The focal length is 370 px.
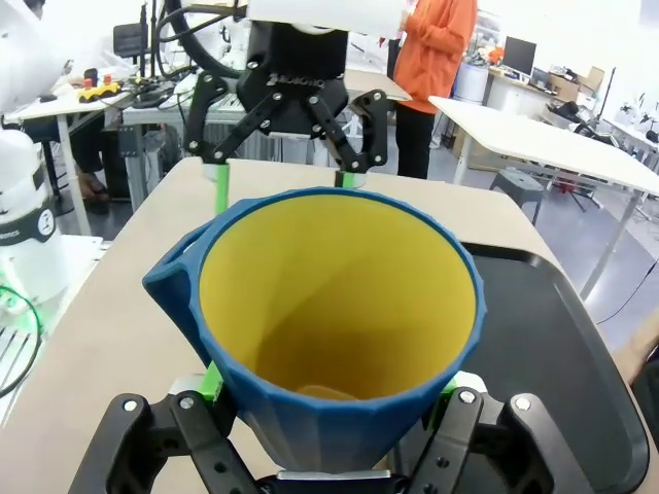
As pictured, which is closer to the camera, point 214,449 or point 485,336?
point 214,449

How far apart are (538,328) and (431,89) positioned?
158.3cm

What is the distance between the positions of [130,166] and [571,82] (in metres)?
4.202

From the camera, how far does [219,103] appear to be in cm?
137.8

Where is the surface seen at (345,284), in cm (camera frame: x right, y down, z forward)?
(0.6, 1.0, 13.7)

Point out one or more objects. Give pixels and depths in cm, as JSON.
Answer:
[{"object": "mug", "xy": [340, 308], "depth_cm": 14.3}]

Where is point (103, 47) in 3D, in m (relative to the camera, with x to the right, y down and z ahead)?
(-2.279, -2.096, 2.834)

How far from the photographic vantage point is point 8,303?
1.353ft

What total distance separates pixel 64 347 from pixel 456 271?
0.332 m

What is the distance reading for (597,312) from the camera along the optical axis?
1.798 meters

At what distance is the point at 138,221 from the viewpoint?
1.426ft

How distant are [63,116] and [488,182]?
2.793 meters

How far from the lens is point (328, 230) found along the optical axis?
12.5cm

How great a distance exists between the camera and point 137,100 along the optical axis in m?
1.370

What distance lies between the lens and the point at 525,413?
8.4 centimetres

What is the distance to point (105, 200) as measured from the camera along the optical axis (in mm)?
2079

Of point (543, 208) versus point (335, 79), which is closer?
point (335, 79)

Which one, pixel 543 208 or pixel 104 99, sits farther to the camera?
pixel 543 208
